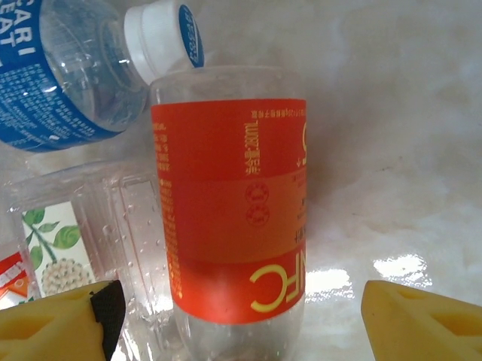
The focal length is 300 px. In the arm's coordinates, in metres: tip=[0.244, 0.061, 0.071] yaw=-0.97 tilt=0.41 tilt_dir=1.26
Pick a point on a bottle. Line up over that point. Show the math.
Bottle: pixel (233, 186)
Going straight down, the gripper lands at: (246, 289)
Gap right in the picture ≈ -0.003 m
Gap up in the picture ≈ 0.035 m
Picture right, in the arm's axes = (cos(yaw), sin(yaw)) = (cos(-0.97), sin(-0.97)) = (0.565, -0.825)
Picture up, in the arm's axes = (-sin(yaw), cos(yaw)) = (0.825, 0.565)
Move = gap right · picture right + gap up · picture up = -0.003 · (0.565, -0.825) + 0.035 · (0.825, 0.565) = (0.027, 0.022) m
Target = tip + move = (0.244, 0.061) + (0.027, 0.022) = (0.271, 0.083) m
Distance to move = √(0.027² + 0.022²) = 0.035 m
Lined up before the move (within 0.02 m)? 0.035 ≥ 0.02, so no
